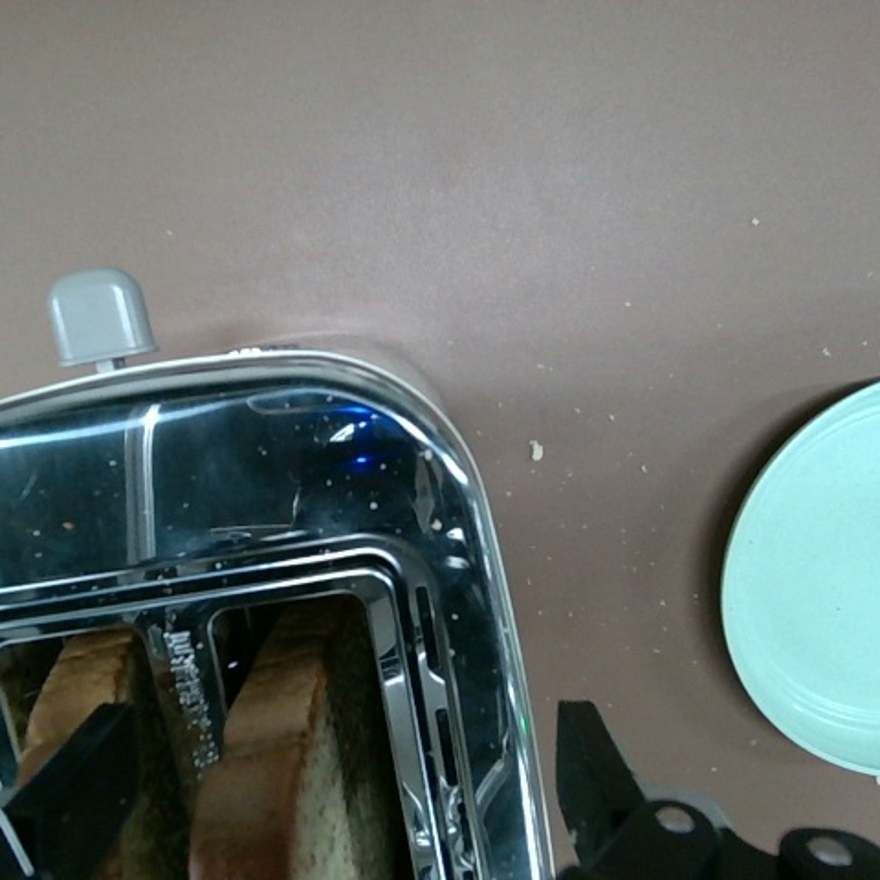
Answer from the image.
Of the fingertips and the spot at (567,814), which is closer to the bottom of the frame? the spot at (567,814)
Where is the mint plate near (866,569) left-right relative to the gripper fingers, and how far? right 23.9 cm
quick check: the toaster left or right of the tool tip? left
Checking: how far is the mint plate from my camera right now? 34.2 cm
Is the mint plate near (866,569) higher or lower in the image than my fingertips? higher
